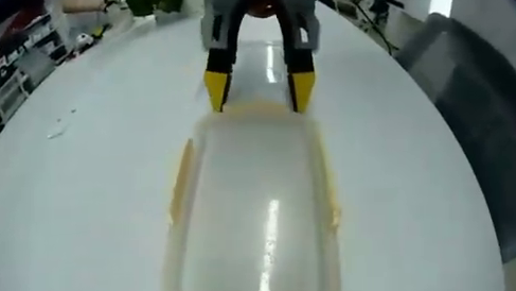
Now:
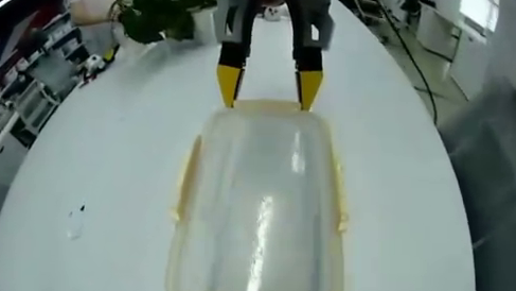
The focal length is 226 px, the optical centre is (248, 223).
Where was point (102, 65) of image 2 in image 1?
[90, 41]
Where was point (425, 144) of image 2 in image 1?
[382, 60]
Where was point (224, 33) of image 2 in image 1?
moved
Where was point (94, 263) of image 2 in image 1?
[78, 140]
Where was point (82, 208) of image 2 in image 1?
[71, 114]
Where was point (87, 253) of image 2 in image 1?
[71, 137]
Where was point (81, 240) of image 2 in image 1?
[66, 132]
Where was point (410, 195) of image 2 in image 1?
[374, 77]
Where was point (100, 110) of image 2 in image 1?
[92, 63]
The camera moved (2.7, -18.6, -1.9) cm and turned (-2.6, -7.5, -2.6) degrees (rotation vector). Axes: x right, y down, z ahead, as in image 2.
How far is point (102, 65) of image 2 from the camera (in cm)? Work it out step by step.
Match in image 1: (90, 41)
Lens distortion: too large to triangulate
Depth by eye ~ 58.2 cm
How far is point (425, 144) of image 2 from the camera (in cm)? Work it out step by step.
Match in image 1: (382, 60)
Lens distortion: too large to triangulate
Depth by eye ~ 25.2 cm
